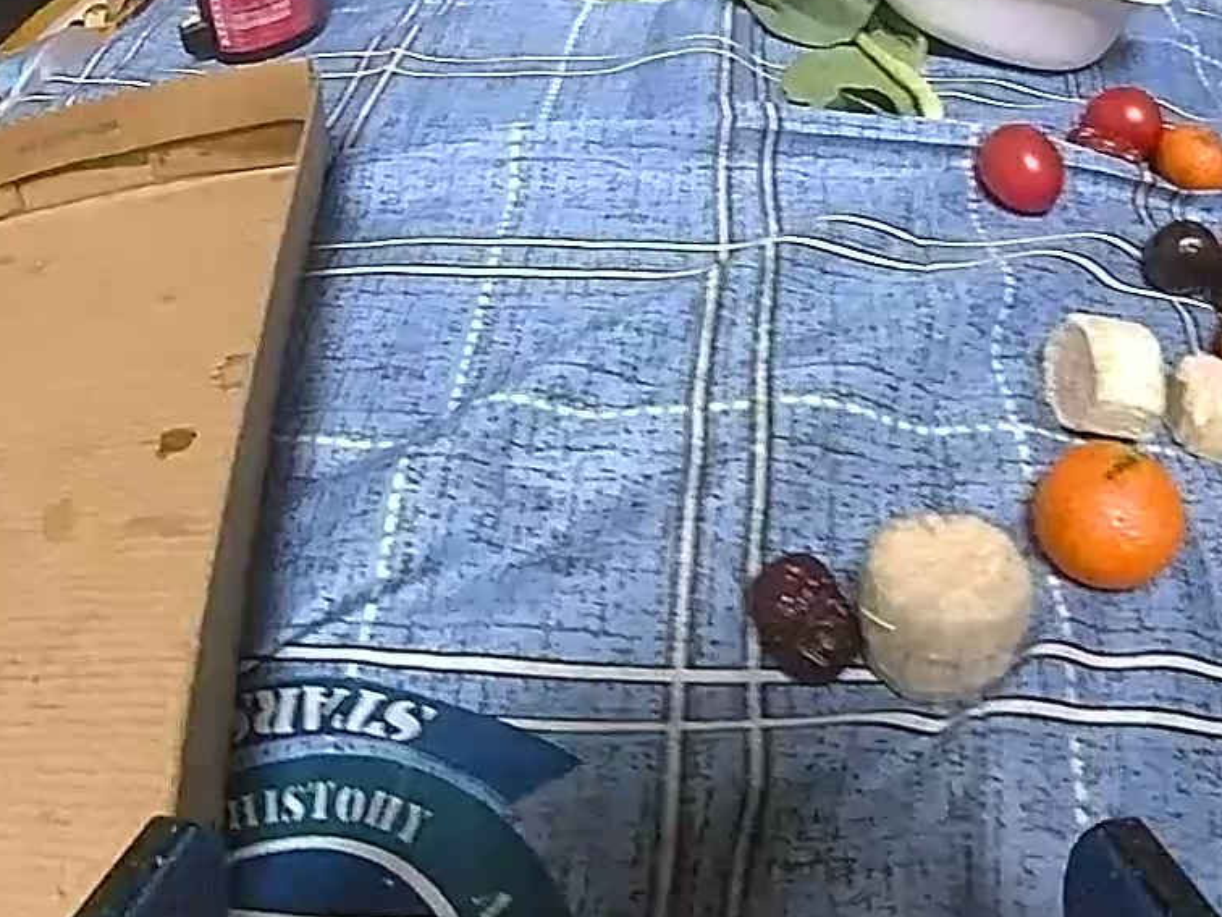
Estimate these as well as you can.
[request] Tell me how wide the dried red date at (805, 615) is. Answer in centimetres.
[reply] It's about 2.1 cm across.
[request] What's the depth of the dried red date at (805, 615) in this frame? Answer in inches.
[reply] Maybe 7.7 in.
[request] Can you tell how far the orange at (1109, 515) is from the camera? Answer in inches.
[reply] The camera is 7.8 in from the orange at (1109, 515).
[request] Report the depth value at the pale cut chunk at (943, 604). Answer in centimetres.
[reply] Somewhere near 17.9 cm.
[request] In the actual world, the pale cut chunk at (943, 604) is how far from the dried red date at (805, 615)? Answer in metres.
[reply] About 0.029 m.
